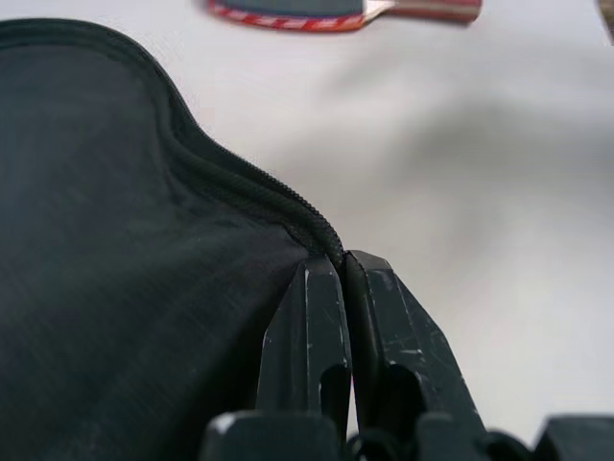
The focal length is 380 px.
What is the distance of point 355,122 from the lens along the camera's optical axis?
0.221 m

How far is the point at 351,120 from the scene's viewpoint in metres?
0.222

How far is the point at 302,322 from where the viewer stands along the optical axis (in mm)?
67

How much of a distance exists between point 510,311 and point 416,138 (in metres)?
0.111

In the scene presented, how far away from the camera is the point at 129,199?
0.142m

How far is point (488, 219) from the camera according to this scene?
0.179 m

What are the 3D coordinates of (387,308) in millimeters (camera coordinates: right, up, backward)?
(15, -14, -70)

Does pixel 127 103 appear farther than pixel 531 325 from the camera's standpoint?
Yes

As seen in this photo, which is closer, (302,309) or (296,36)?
(302,309)

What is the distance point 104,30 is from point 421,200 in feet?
0.678

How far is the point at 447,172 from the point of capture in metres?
0.199

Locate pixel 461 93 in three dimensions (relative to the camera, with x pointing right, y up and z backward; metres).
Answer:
(0.106, 0.095, -0.257)

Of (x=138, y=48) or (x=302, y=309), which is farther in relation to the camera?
(x=138, y=48)

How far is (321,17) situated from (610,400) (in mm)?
314

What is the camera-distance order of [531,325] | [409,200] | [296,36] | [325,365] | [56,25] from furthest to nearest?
1. [296,36]
2. [56,25]
3. [409,200]
4. [531,325]
5. [325,365]

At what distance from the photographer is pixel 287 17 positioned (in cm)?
31.1

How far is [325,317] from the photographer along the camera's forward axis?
0.068 m

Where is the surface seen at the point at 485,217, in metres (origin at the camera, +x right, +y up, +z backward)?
(0.086, 0.007, -0.180)

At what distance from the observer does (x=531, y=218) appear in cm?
18.2

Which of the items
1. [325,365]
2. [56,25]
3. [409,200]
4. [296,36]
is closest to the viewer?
[325,365]

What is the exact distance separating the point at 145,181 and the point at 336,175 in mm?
88

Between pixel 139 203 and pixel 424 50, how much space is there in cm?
26.1

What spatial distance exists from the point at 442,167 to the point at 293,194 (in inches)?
4.56
